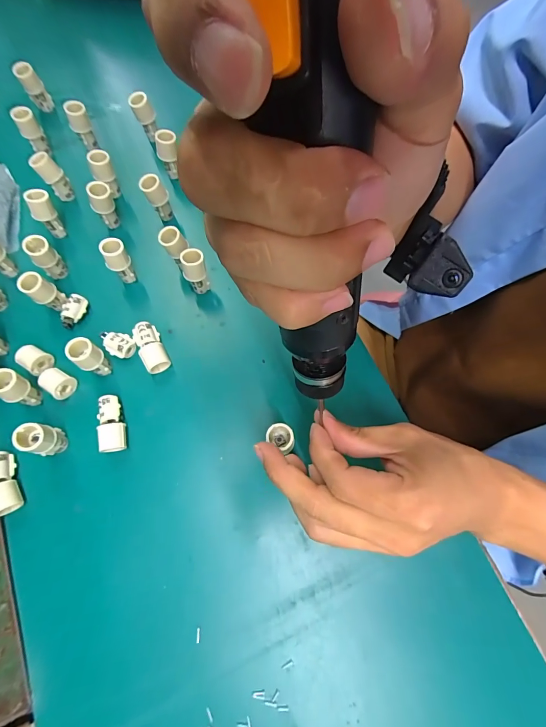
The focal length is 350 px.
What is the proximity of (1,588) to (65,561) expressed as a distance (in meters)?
0.04

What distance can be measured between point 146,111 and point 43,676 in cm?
47.2

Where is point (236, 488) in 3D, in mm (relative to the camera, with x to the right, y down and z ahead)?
(-28, 97, 266)

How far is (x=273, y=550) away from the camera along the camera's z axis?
24.6 cm

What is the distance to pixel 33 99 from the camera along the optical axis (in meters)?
0.39

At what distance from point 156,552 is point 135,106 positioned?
406 mm

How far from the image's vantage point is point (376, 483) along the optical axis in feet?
0.56

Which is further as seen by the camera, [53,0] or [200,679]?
[53,0]

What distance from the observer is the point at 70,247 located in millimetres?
348

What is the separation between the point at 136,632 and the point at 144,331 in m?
0.21

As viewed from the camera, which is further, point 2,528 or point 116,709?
point 2,528

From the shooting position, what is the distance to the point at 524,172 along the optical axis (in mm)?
227

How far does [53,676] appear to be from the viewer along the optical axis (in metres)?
0.22

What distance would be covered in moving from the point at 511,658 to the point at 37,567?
13.24 inches

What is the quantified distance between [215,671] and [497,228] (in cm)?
36.5

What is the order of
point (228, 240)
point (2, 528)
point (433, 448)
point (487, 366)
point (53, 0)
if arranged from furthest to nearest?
point (53, 0)
point (487, 366)
point (2, 528)
point (433, 448)
point (228, 240)

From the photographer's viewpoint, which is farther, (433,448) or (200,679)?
(200,679)

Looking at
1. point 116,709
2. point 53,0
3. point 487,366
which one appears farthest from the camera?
point 53,0

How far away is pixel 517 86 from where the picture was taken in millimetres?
213

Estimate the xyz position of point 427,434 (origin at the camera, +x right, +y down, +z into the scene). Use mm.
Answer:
(89, 42, 197)

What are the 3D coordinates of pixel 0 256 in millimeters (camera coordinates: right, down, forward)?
(-234, -91, 308)

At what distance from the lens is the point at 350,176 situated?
0.08 meters

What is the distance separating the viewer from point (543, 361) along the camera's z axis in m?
0.25
